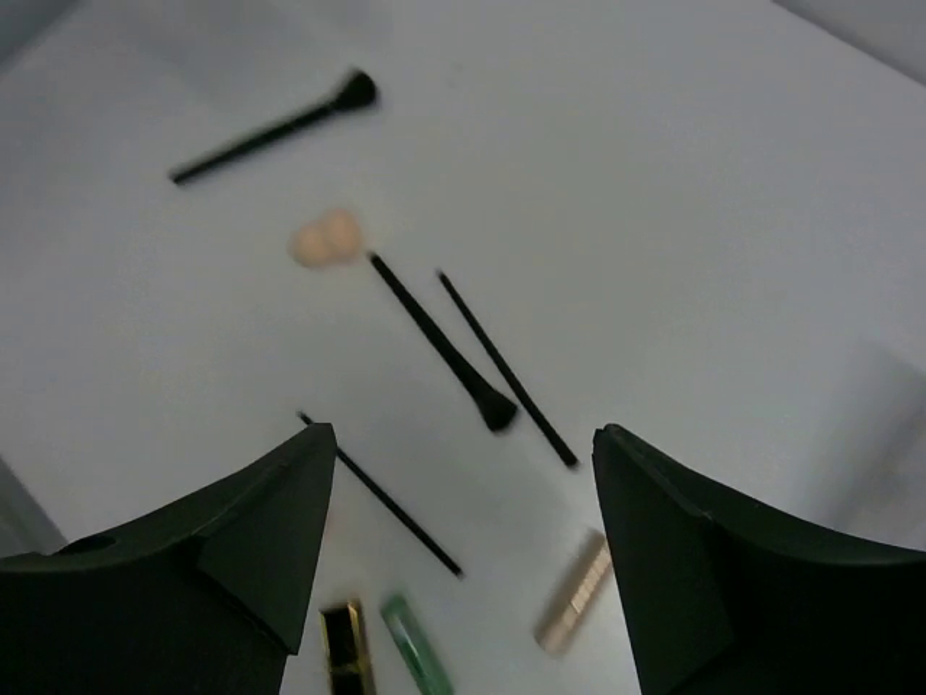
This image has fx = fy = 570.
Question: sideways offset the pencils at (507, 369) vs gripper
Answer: 2.9 cm to the right

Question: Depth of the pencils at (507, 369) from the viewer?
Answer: approximately 40.9 cm

